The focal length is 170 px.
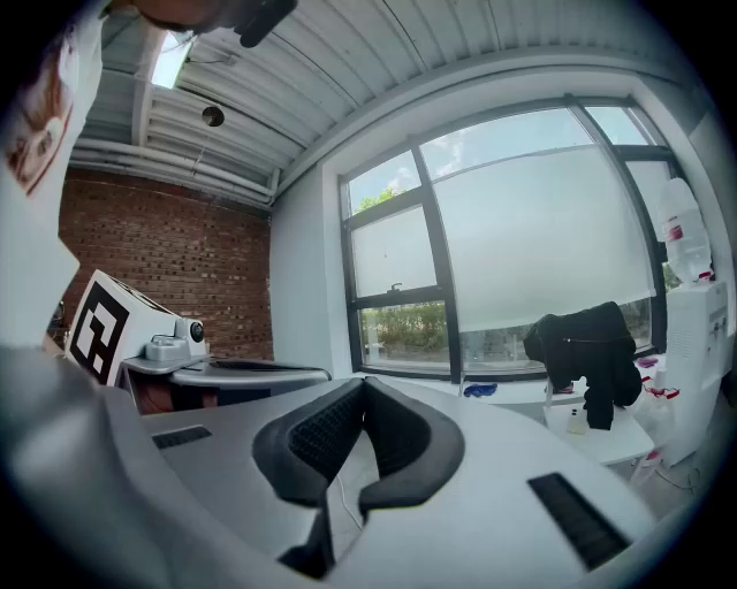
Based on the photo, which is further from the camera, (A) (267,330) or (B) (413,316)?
(A) (267,330)

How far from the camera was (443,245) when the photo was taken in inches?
47.16

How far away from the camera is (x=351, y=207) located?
5.902 feet

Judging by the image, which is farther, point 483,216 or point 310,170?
point 310,170

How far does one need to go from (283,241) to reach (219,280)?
0.891 m

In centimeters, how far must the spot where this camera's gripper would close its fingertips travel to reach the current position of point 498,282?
132.1

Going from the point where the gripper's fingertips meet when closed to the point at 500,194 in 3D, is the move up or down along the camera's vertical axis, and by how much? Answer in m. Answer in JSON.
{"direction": "up", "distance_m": 0.765}

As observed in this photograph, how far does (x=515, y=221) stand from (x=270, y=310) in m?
2.702

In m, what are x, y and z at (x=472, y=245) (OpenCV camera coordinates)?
(0.782, -0.332, 1.148)

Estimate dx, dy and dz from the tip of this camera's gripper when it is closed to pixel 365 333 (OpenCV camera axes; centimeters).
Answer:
(-0.6, 37.3, 159.7)

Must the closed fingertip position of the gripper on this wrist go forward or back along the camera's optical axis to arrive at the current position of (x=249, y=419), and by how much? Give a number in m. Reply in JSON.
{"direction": "back", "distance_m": 0.059}

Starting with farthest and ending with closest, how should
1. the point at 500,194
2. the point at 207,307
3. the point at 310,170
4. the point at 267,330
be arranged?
the point at 267,330 > the point at 310,170 > the point at 207,307 > the point at 500,194

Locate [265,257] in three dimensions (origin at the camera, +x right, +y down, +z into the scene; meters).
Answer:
(-1.379, -0.454, 2.150)

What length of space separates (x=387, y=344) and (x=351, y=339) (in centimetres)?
34.7

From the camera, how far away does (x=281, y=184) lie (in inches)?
76.51

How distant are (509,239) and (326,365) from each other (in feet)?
5.780

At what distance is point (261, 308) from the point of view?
2.024 metres

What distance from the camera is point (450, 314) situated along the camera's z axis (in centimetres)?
113.7

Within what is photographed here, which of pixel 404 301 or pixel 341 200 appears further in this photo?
pixel 341 200

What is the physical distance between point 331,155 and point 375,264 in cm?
128.9

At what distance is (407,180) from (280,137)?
4.888ft

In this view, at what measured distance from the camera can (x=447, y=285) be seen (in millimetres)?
1171

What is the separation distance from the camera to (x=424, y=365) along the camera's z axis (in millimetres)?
1344

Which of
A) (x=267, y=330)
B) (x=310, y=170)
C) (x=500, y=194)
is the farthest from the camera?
(x=267, y=330)

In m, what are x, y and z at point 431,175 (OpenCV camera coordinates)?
(0.566, -1.013, 1.314)

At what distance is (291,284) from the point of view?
1819 millimetres

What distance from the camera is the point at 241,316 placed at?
1785 mm
